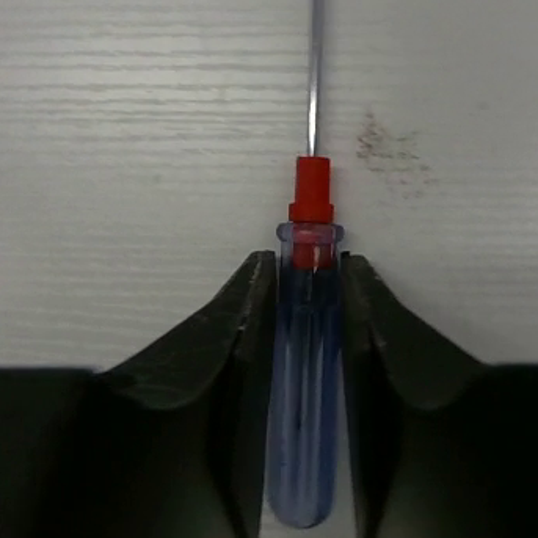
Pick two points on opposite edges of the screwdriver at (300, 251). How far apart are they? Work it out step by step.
Physical size ≈ 1.4 cm
Edges: (280, 251), (338, 253)
Size in pixels = √((338 − 280)² + (253 − 251)²) = 58 px
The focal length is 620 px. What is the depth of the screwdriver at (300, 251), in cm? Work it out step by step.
Distance from the camera = focal length × physical size ÷ size in pixels = 620 × 1.4 ÷ 58 = 15.0 cm
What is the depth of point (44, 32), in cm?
15.6
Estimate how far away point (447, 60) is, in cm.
15.2
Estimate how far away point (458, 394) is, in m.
0.039
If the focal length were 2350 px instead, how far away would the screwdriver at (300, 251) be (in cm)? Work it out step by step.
Distance from the camera = focal length × physical size ÷ size in pixels = 2350 × 1.4 ÷ 58 = 56.7 cm
